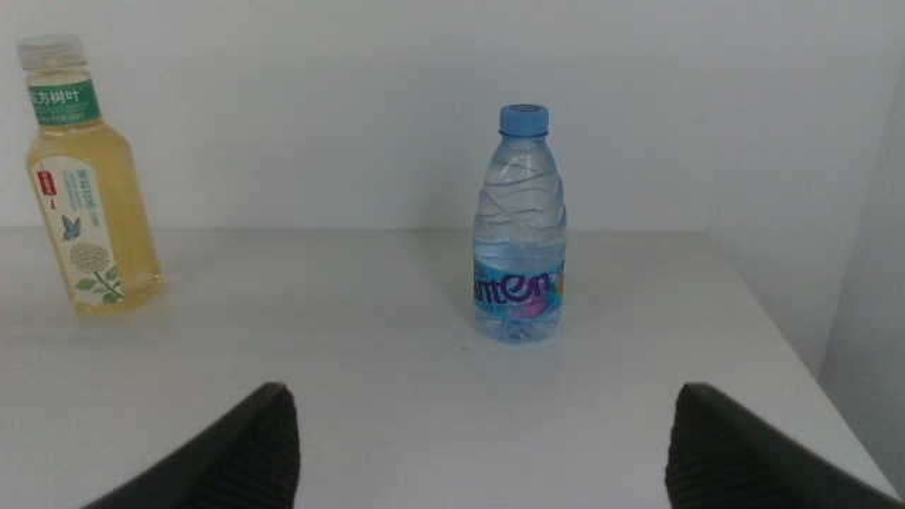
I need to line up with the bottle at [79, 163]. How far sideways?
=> 27.2 cm left
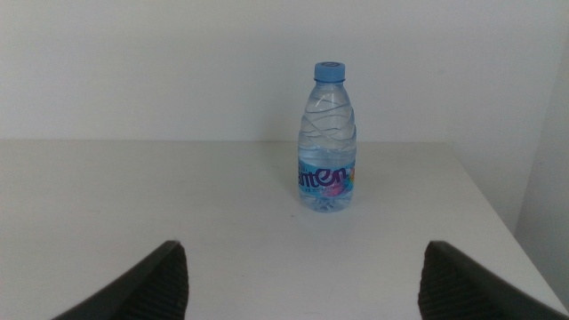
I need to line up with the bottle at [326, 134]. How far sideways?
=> 3.7 cm right
